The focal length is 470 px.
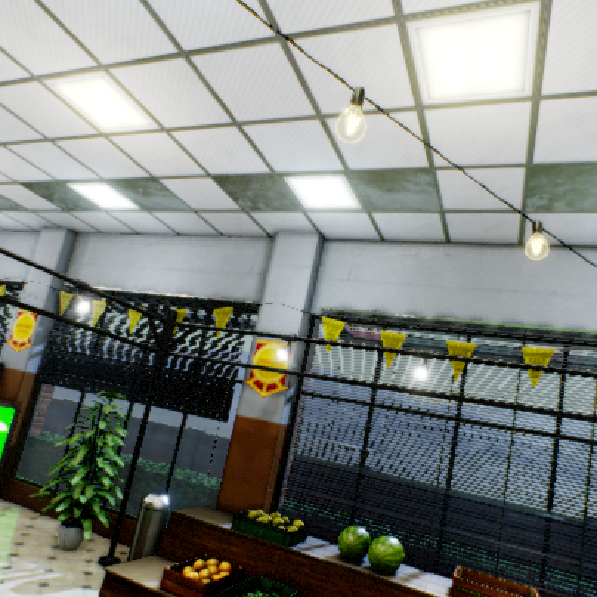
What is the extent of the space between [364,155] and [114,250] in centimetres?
561

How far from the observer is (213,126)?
498 centimetres

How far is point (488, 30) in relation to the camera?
329 cm

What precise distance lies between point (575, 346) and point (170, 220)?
6017 millimetres

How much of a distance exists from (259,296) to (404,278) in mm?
2204

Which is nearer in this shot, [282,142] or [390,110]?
[390,110]

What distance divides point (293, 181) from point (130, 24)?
2304 mm

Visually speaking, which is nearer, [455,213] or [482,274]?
[455,213]

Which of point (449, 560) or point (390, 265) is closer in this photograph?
point (449, 560)

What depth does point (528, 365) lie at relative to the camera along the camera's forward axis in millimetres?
4825

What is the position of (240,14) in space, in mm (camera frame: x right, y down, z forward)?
(-414, -2005, 3590)

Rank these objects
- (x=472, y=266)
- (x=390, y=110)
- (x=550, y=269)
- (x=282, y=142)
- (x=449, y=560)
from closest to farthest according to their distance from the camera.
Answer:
(x=390, y=110) < (x=282, y=142) < (x=449, y=560) < (x=550, y=269) < (x=472, y=266)

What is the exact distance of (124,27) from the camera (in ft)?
13.0

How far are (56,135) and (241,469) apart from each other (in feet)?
15.5

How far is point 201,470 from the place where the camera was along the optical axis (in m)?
15.9

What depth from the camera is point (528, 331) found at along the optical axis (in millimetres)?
5680

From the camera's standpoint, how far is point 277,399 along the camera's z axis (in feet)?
20.9

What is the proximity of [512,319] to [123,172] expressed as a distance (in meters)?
5.30

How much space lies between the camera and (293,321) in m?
6.65

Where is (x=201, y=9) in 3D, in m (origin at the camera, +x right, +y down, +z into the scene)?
(-0.69, -2.05, 3.63)

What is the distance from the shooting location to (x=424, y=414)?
5.90 metres

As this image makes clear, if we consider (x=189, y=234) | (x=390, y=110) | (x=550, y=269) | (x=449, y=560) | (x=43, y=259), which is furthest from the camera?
(x=43, y=259)

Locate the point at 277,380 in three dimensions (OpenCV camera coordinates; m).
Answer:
(-0.29, 1.15, 6.45)
